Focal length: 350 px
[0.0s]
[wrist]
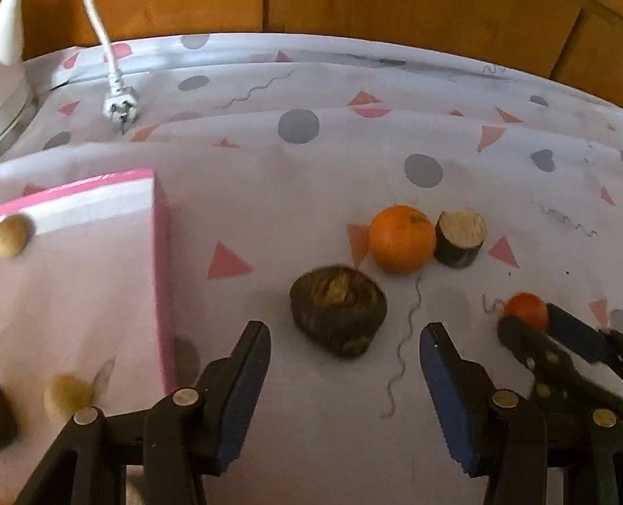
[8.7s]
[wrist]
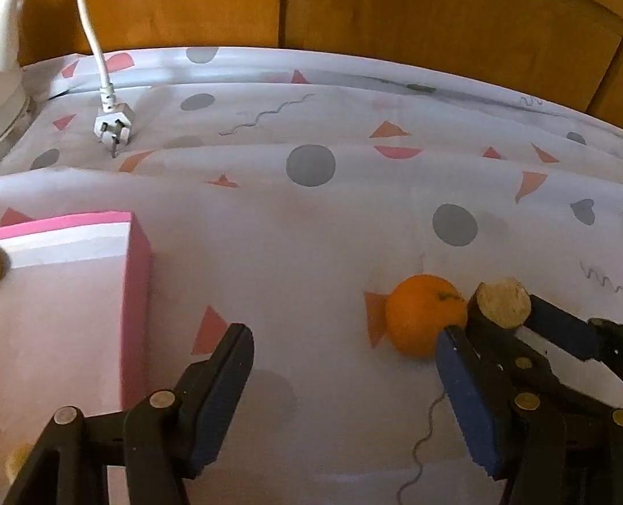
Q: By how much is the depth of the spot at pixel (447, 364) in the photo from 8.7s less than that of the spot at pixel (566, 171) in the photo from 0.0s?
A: 171mm
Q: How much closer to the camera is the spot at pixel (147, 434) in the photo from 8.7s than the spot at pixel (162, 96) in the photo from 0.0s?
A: 221mm
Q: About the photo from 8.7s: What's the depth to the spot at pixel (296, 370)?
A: 152mm
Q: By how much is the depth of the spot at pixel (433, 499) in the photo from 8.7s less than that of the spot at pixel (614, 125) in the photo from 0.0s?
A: 230mm
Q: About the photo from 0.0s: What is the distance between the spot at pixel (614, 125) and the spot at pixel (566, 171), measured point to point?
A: 231mm
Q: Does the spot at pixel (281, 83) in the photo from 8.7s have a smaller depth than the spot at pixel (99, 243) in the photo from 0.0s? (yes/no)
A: no
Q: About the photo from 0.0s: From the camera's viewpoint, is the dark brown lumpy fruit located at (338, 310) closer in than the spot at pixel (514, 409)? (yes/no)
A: no
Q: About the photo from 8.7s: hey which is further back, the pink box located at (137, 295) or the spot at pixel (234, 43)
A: the spot at pixel (234, 43)
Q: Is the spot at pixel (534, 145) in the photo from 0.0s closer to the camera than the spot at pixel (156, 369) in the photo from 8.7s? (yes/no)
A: no
